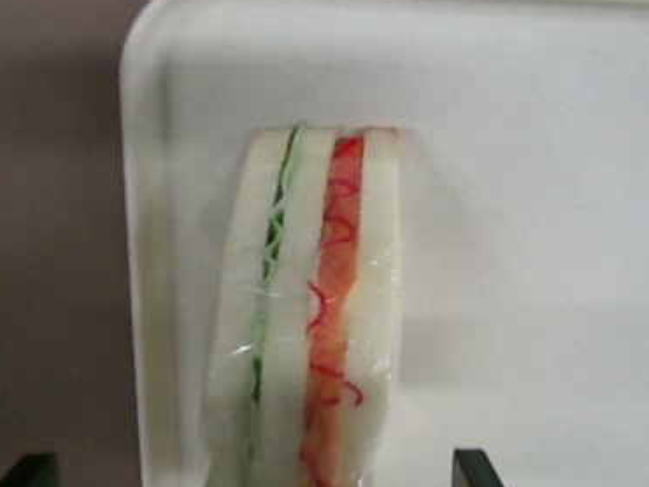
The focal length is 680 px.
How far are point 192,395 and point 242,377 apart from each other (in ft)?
0.290

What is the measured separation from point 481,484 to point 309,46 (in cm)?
14.5

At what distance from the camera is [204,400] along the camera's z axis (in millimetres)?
187

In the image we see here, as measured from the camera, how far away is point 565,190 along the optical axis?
23.3cm

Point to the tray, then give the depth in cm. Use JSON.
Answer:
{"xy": [630, 274], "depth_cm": 24.2}

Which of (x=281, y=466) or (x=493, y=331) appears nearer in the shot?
(x=281, y=466)

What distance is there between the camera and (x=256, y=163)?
221 millimetres

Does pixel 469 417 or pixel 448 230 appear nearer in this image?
pixel 448 230

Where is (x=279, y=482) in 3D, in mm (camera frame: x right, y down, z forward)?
(-11, 61, 179)

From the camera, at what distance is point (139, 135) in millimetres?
228

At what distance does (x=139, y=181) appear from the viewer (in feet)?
0.761

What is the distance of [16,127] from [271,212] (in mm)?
100

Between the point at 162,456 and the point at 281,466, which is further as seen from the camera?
the point at 162,456

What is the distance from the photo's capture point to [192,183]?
0.235 meters

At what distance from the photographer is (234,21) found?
21.7cm

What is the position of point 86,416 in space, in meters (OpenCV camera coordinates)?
(-0.092, 0.066, 0.273)

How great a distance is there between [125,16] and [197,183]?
6.0cm

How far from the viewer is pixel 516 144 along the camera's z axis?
0.750ft
